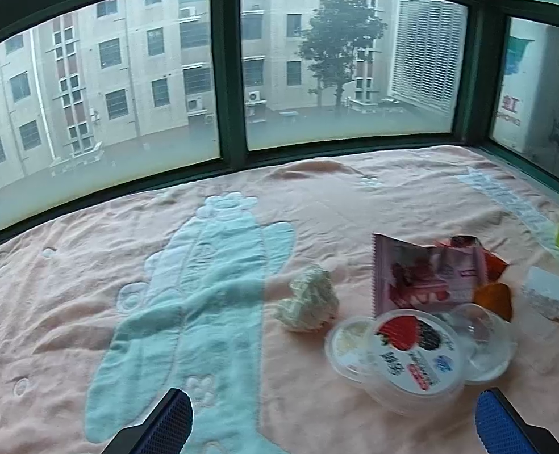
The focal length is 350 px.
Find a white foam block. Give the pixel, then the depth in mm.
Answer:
(549, 294), 302 mm

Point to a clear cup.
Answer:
[482, 341]

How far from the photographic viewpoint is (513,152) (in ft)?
2.477

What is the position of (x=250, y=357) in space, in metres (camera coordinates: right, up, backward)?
(-0.028, -0.119, -0.305)

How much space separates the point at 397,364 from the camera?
0.231 metres

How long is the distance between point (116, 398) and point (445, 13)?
966mm

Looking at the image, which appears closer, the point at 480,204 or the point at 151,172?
the point at 480,204

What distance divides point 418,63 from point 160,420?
0.876 metres

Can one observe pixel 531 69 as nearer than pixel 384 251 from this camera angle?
No

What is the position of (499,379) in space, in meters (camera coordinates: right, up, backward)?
(0.198, -0.133, -0.249)

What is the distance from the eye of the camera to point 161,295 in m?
0.394

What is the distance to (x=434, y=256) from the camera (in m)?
0.321

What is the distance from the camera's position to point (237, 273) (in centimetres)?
41.6

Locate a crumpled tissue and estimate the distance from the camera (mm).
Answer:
[308, 298], 305 mm

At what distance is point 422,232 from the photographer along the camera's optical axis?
464 mm

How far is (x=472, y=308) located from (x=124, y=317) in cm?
35.9

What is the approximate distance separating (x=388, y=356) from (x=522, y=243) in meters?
0.350

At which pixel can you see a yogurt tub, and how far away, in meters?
(411,353), 0.238 meters

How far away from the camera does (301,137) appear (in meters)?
0.755

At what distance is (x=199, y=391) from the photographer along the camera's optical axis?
0.911 feet

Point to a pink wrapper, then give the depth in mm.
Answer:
(417, 277), 308 mm

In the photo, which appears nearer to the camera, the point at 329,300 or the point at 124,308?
the point at 329,300
